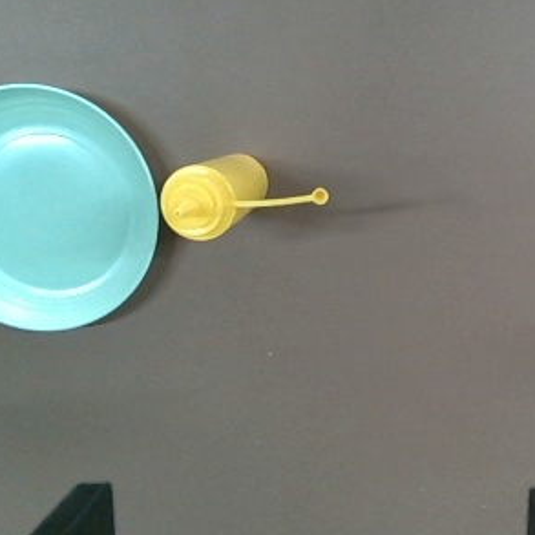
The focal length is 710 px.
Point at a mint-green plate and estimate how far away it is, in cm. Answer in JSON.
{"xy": [33, 205], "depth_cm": 57.9}
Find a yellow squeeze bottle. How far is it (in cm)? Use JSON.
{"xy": [210, 198], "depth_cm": 43.1}
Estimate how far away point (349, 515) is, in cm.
63.7
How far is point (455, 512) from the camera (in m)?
0.635
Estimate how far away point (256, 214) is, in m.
0.584
